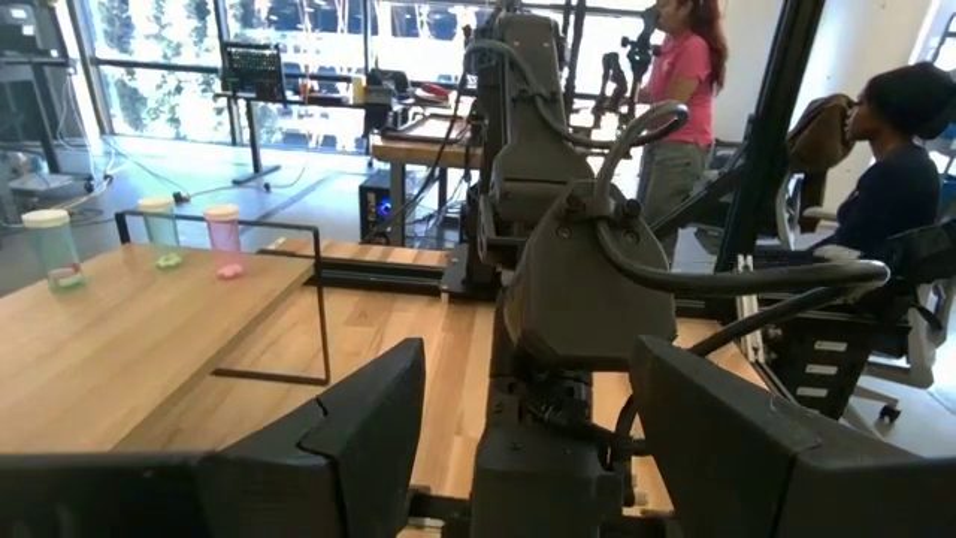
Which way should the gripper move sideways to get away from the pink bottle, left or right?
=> right
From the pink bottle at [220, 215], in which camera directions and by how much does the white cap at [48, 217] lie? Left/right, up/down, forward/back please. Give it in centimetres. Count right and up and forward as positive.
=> (-10.9, -0.6, -4.3)
